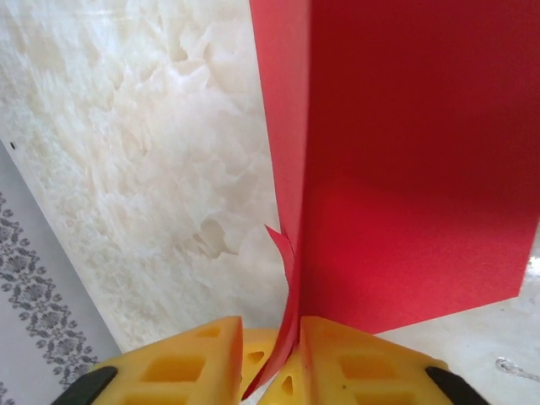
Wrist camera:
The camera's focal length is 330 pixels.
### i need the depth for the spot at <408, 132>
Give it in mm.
98 millimetres

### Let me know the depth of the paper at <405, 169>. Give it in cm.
10.3 centimetres

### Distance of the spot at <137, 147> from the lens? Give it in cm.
22.7 centimetres

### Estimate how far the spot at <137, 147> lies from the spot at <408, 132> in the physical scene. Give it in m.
0.186 metres

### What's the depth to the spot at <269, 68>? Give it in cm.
12.5 centimetres

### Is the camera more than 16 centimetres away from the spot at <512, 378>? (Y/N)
N

